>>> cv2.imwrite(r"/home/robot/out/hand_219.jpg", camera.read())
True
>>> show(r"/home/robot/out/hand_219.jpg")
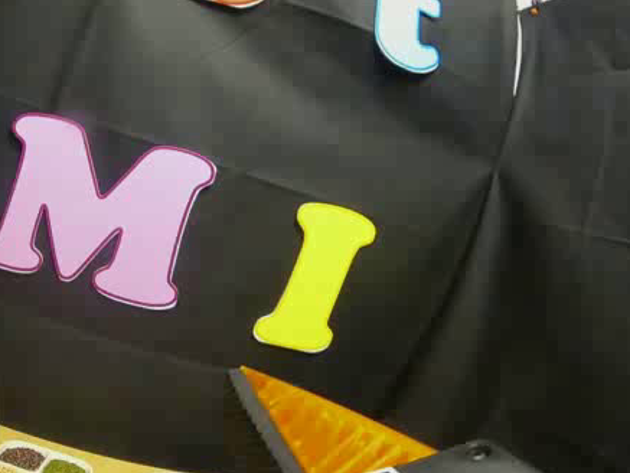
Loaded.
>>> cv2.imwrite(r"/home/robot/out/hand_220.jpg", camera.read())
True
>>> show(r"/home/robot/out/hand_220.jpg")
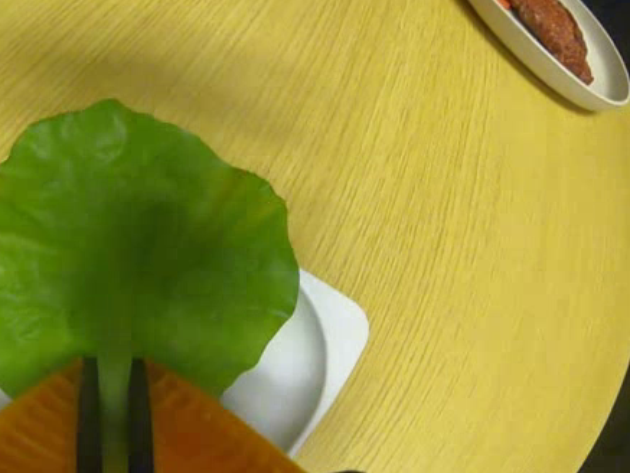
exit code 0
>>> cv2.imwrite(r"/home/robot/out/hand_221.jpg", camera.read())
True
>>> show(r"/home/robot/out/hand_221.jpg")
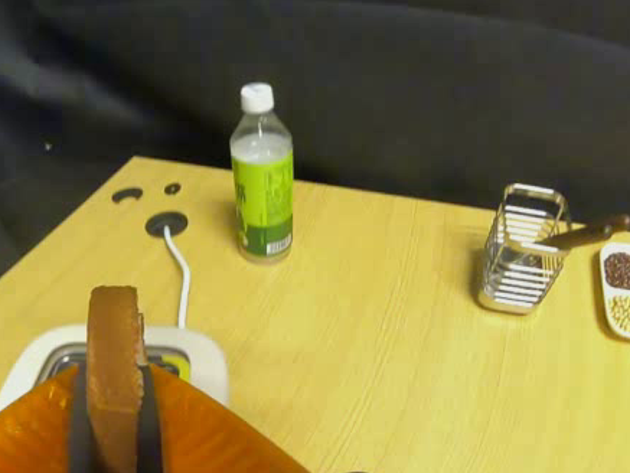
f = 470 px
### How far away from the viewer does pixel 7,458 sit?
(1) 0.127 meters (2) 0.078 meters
2

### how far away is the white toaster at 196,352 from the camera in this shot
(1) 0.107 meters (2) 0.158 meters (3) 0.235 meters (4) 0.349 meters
3

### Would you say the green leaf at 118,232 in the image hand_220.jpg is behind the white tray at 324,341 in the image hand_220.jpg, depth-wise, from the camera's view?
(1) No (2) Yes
1

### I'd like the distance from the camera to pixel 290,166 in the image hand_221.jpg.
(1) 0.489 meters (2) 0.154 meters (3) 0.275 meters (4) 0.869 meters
1

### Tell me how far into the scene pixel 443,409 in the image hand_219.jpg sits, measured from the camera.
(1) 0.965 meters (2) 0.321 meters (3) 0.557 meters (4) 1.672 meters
1

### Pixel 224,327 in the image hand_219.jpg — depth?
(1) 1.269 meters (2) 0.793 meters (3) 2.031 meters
2

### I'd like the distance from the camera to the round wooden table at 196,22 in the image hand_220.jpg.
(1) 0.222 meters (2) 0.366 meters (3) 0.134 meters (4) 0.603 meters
1

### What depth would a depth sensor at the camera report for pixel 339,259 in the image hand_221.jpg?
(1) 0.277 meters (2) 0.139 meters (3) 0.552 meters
3

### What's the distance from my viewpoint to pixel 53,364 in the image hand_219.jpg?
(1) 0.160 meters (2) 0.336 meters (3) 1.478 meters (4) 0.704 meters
4

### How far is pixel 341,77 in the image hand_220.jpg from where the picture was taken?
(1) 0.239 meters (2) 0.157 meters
1

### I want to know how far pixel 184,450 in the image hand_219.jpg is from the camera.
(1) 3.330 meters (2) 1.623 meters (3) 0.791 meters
3

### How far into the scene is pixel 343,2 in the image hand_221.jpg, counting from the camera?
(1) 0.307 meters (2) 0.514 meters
2

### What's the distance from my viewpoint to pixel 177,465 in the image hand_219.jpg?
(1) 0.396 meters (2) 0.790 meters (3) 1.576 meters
2

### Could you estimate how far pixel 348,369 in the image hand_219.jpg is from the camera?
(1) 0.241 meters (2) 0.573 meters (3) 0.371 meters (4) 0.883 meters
4

